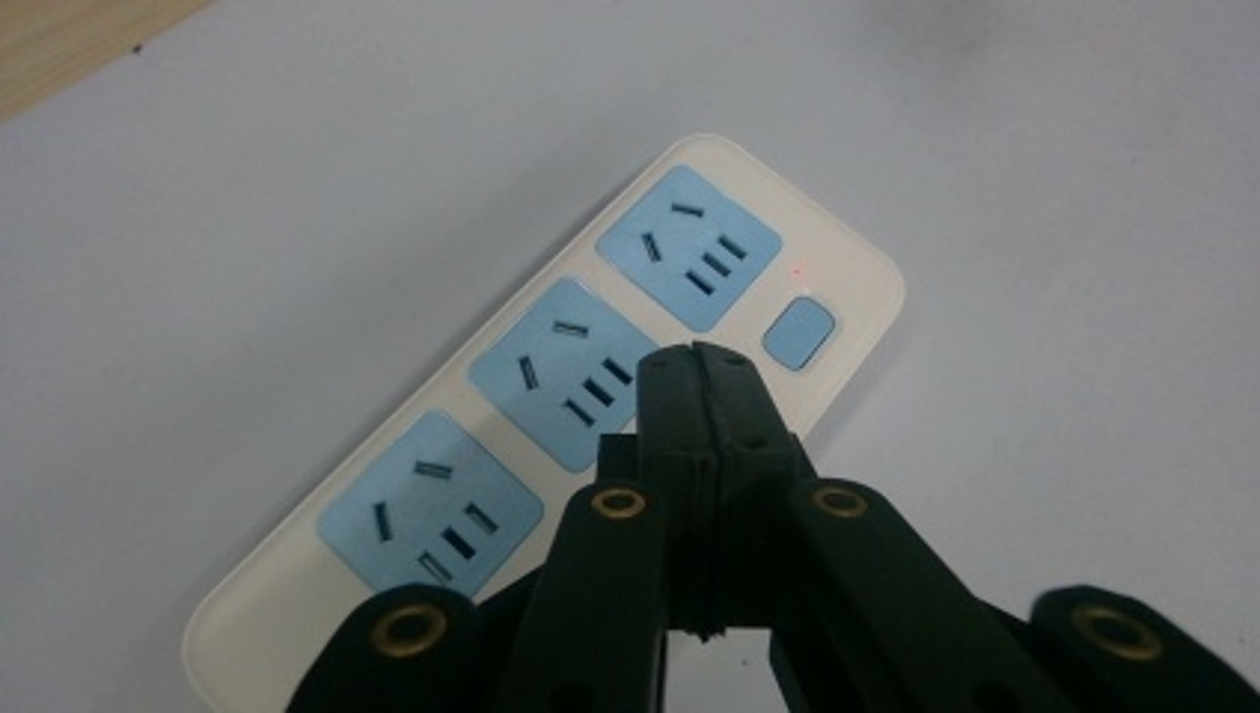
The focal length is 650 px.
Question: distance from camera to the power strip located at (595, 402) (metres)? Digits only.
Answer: 0.139

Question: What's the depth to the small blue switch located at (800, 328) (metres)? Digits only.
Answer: 0.149

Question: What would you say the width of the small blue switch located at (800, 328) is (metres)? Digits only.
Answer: 0.012

